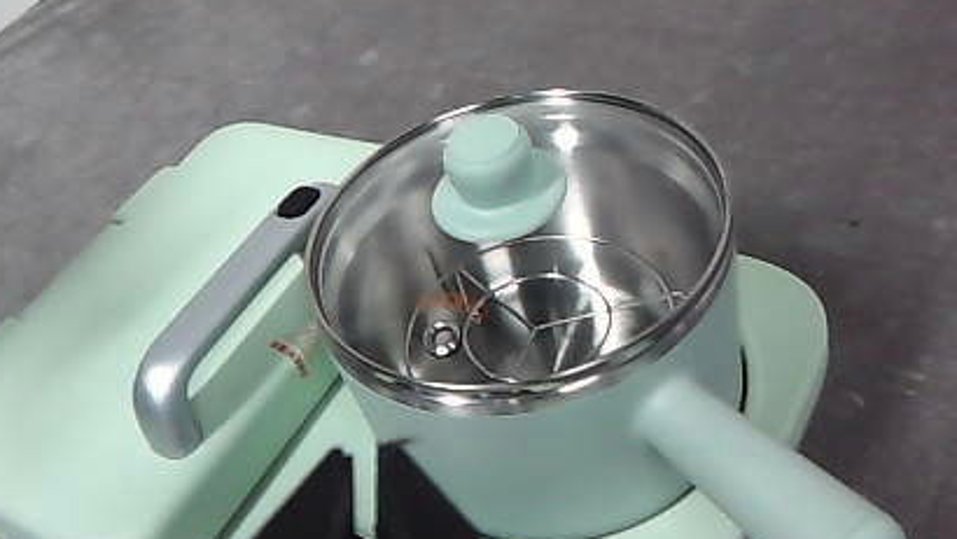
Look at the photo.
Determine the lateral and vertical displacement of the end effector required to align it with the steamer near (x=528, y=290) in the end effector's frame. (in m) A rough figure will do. Aligning the claw with the steamer near (x=528, y=290) in gripper coordinates takes 0.06 meters right and 0.09 meters down.
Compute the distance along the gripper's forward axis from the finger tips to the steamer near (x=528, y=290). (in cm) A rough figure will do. 25 centimeters ahead.
